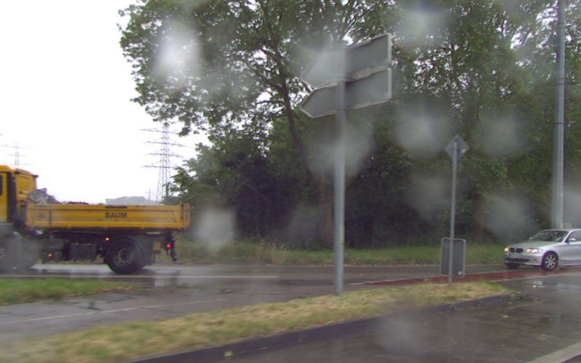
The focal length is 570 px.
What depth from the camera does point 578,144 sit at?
93.8 feet

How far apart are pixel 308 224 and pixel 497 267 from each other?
340 inches

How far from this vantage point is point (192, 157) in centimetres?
4202

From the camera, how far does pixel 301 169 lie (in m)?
27.2

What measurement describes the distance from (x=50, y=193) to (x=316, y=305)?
1020 cm

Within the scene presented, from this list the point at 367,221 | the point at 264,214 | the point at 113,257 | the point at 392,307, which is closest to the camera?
the point at 392,307

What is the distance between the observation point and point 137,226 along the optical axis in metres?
15.9

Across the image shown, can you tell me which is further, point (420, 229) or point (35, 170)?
point (420, 229)

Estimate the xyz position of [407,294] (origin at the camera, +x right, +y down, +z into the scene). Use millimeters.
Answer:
(2078, 1961, 10335)

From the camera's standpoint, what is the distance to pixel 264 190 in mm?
26421

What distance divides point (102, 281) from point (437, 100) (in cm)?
1804

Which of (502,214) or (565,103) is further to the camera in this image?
(502,214)

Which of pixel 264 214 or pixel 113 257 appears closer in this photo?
pixel 113 257

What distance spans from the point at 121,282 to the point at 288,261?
29.9 ft

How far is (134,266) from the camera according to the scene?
618 inches

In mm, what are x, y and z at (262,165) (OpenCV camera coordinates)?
(-1273, -684, 25155)

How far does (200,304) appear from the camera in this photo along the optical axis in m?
9.56

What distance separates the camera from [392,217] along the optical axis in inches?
1301

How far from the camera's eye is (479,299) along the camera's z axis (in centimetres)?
1071

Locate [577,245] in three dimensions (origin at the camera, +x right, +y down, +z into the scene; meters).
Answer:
(9.78, 2.14, 20.27)

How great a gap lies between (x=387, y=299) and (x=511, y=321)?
1.86m

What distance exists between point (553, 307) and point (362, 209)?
62.4 feet

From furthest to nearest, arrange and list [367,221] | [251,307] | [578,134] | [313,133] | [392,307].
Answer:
[367,221]
[578,134]
[313,133]
[392,307]
[251,307]
